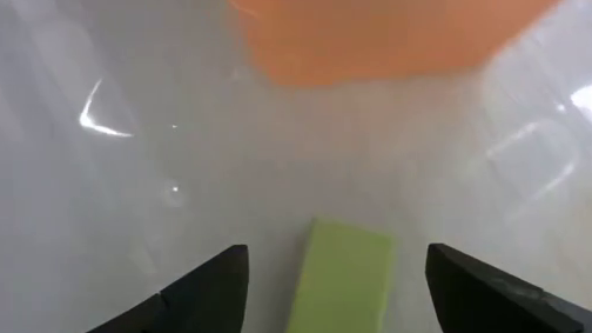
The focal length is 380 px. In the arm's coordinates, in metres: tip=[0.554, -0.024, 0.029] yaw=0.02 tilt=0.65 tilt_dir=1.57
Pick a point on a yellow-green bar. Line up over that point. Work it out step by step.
Yellow-green bar: at (335, 308)
Where the gripper would land: (345, 272)
Error right in the image ~ -0.004 m
Error up in the image ~ -0.011 m
Image right, in the arm's axes = (cos(yaw), sin(yaw)) = (cos(0.02), sin(0.02)) = (1.000, 0.020)
Image up, in the arm's axes = (-sin(yaw), cos(yaw)) = (-0.020, 1.000)
Move = error right * image right + error up * image up = -0.004 * (1.000, 0.020) + (-0.011) * (-0.020, 1.000) = (-0.004, -0.011) m
New position = tip + move = (0.554, -0.024) + (-0.004, -0.011) = (0.550, -0.035) m
Length of the move = sqrt((-0.004)**2 + (-0.011)**2) = 0.012 m
Lined up before the move (within 0.02 m)? 0.012 < 0.02, so yes
